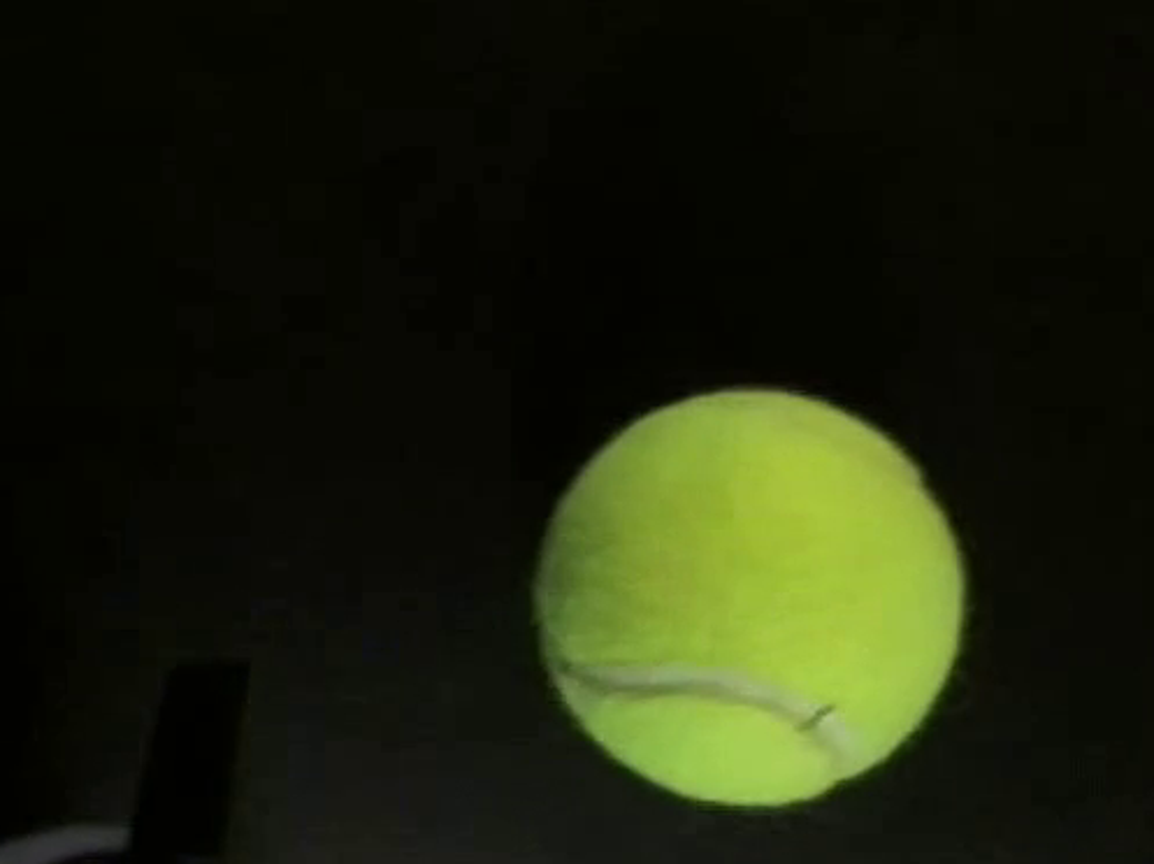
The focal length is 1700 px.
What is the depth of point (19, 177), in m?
0.30
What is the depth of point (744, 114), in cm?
30.0
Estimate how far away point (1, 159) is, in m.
0.30
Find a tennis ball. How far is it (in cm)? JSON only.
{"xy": [744, 577], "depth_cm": 25.1}
